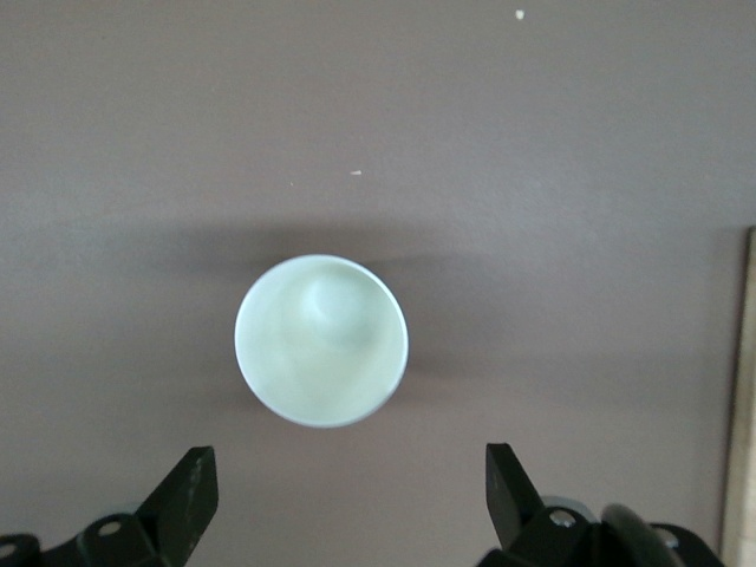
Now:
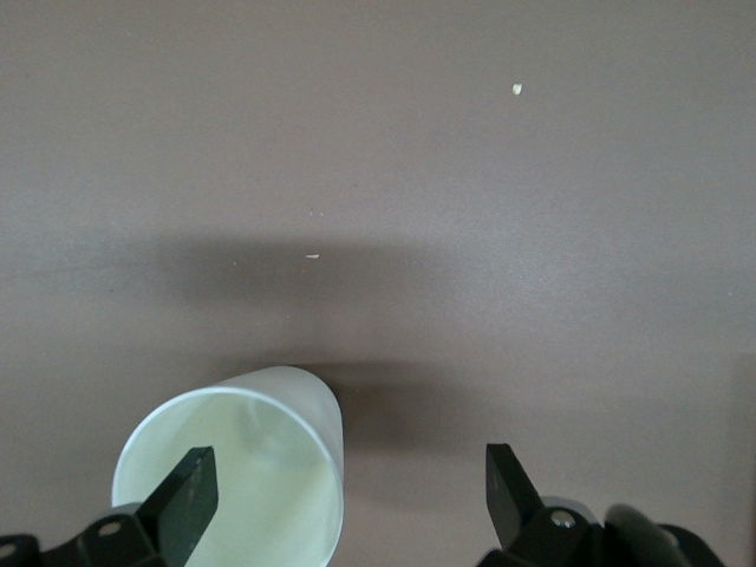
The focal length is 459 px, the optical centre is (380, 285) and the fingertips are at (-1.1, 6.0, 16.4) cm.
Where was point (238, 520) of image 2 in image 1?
[305, 390]
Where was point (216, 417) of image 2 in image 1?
[290, 302]
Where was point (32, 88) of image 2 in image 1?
[108, 48]
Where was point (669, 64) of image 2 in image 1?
out of view
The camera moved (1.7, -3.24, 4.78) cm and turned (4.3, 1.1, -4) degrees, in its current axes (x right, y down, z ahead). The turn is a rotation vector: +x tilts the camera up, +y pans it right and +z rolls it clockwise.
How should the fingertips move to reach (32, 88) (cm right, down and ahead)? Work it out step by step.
Match in image 1: (108, 48)
Lens distortion: small
With the camera's turn undone = (108, 48) rotated by (-4.3, -1.1, 4) degrees = (122, 70)
Parallax in x = 122 - 32 = 90 px
Pixels from centre = 122 - 380 = -258 px
Depth = (focal length * move right - pixels from centre * move ahead) / parallax = (459 * 1.7 - (-258) * 4.78) / 90 = (780.3 - (-1233.24)) / 90 = 2013.54 / 90 = 22.4 cm
Right of the camera ~ -17.2 cm
Down from the camera ~ -9.7 cm
From the fingertips = (right, down, depth) - fingertips = (-17.2, -9.7, 22.4) - (-1.1, 6.0, 16.4) = (-16.1, -15.7, 6.0) cm
Would the fingertips close on that exact spot? no
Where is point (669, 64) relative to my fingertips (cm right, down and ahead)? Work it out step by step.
Match in image 1: out of view, so can't triangulate
Estimated depth ~ 21.3 cm
Right of the camera ~ 13.6 cm
Down from the camera ~ -10.4 cm
From the fingertips = (right, down, depth) - fingertips = (13.6, -10.4, 21.3) - (-1.1, 6.0, 16.4) = (14.7, -16.4, 4.9) cm
Would the fingertips close on that exact spot? no
